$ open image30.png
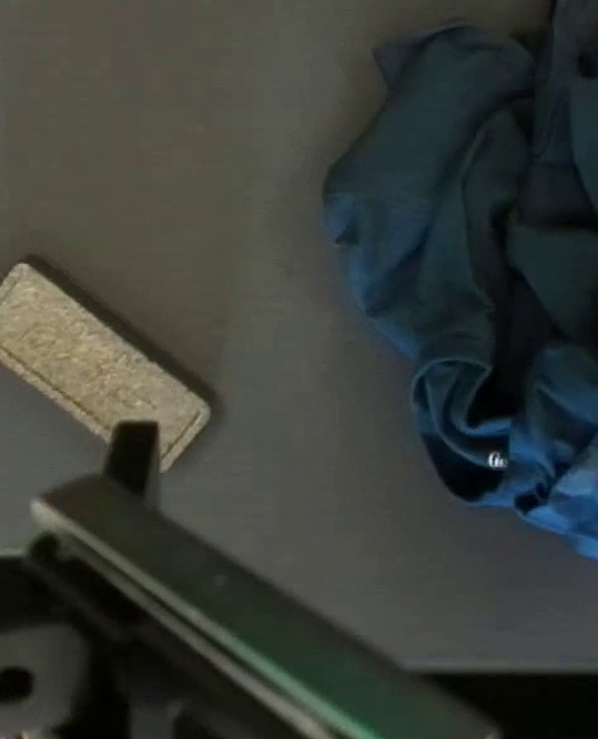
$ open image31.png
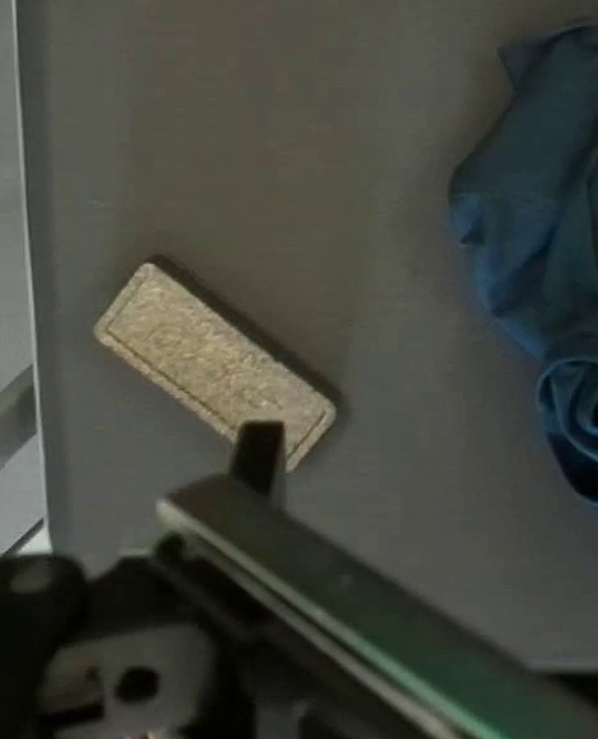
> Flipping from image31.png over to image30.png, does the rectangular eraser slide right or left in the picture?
Left
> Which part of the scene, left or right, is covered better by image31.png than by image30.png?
Left
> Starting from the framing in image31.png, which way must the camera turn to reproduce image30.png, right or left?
Right
